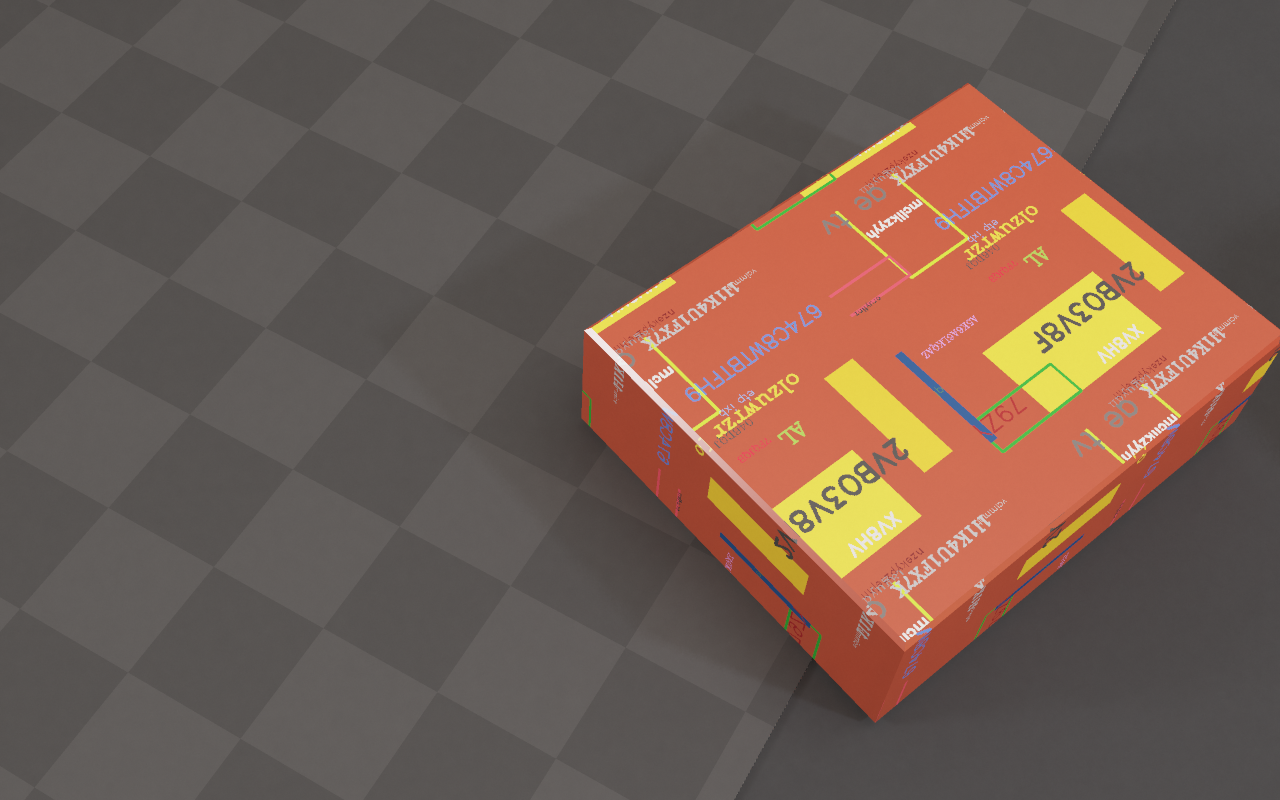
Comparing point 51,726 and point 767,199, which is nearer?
point 51,726

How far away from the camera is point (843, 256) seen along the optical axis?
0.893ft

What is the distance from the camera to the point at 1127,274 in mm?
273

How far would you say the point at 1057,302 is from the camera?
269mm

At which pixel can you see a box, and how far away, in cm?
(920,388), 25.8 cm

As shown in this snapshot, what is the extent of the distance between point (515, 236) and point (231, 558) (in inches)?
3.19

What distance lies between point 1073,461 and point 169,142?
0.18 m

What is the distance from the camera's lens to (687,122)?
1.064ft

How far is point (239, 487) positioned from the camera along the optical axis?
0.27 metres

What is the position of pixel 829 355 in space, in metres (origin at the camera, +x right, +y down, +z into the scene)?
(0.030, -0.007, 0.261)

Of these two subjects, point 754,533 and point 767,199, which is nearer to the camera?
point 754,533

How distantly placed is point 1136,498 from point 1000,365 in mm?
37

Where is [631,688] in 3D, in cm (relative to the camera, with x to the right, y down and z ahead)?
(-0.1, 4.5, 25.7)

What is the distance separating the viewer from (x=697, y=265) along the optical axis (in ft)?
0.89

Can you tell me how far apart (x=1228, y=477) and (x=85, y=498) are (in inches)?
7.62

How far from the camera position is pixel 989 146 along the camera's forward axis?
0.943ft

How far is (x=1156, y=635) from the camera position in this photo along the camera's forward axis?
0.27 m

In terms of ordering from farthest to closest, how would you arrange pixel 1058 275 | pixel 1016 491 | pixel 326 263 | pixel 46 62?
pixel 46 62 → pixel 326 263 → pixel 1058 275 → pixel 1016 491
